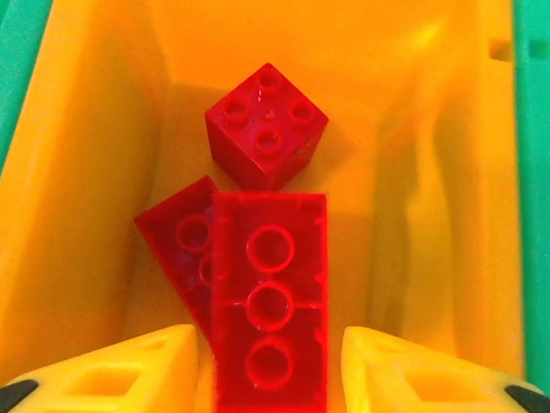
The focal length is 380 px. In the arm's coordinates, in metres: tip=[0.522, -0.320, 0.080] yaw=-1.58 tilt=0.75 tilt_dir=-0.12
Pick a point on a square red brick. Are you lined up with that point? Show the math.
Square red brick: at (267, 124)
Spot straight below the gripper: (271, 345)
Offset right in the image ~ -0.001 m
Offset up in the image ~ 0.072 m
Image right, in the arm's axes = (cos(yaw), sin(yaw)) = (cos(-1.58), sin(-1.58)) = (-0.009, -1.000)
Image up, in the arm's axes = (-sin(yaw), cos(yaw)) = (1.000, -0.009)
Move = offset right * image right + offset up * image up = -0.001 * (-0.009, -1.000) + 0.072 * (1.000, -0.009) = (0.072, 0.000) m
Goal = tip + move = (0.522, -0.320) + (0.072, 0.000) = (0.594, -0.320) m
Distance to move = sqrt(0.072**2 + 0.000**2) = 0.072 m
Lined up (within 0.02 m)? 0.072 >= 0.02, so no
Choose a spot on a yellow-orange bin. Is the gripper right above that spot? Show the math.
Yellow-orange bin: at (78, 192)
Spot straight below the gripper: (271, 345)
Offset right in the image ~ -0.051 m
Offset up in the image ~ 0.039 m
Image right, in the arm's axes = (cos(yaw), sin(yaw)) = (cos(-1.58), sin(-1.58)) = (-0.009, -1.000)
Image up, in the arm's axes = (-sin(yaw), cos(yaw)) = (1.000, -0.009)
Move = offset right * image right + offset up * image up = -0.051 * (-0.009, -1.000) + 0.039 * (1.000, -0.009) = (0.039, 0.051) m
Goal = tip + move = (0.522, -0.320) + (0.039, 0.051) = (0.561, -0.269) m
Distance to move = sqrt(0.039**2 + 0.051**2) = 0.064 m
Lined up (within 0.02 m)? 0.064 >= 0.02, so no
